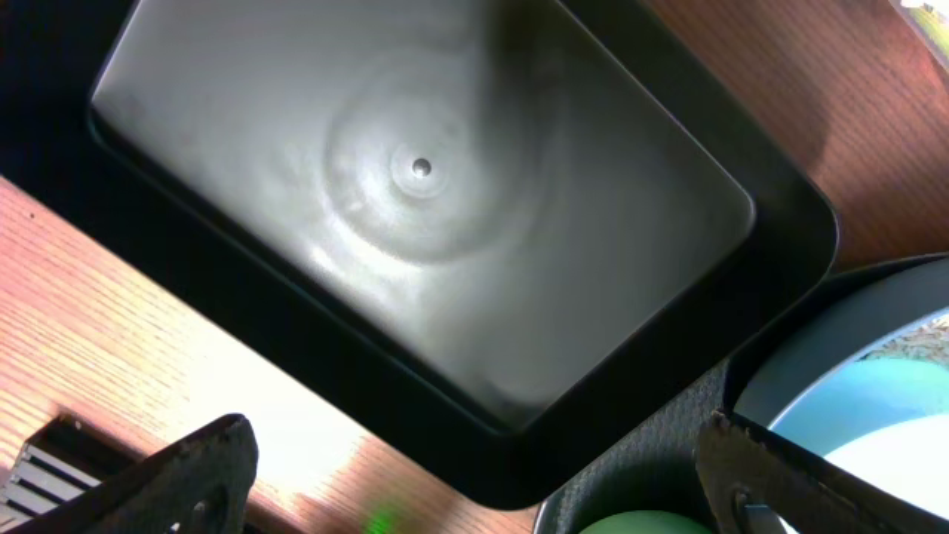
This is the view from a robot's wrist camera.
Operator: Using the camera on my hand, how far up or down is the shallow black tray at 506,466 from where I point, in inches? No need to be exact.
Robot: Jog 5 inches down.
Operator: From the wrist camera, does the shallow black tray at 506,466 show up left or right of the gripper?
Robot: Right.
